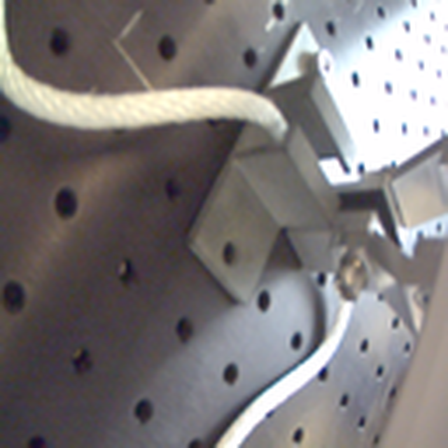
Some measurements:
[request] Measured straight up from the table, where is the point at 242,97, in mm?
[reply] 22 mm.
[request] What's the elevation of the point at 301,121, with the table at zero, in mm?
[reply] 17 mm.
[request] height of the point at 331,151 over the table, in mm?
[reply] 22 mm.
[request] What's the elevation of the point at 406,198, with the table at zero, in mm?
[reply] 50 mm.
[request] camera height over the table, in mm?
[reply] 104 mm.
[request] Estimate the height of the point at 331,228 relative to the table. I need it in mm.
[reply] 29 mm.
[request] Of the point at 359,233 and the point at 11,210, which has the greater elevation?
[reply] The point at 359,233.
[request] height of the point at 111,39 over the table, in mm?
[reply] 0 mm.
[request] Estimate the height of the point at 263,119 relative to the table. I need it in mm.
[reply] 21 mm.
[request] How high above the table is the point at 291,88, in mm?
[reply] 18 mm.
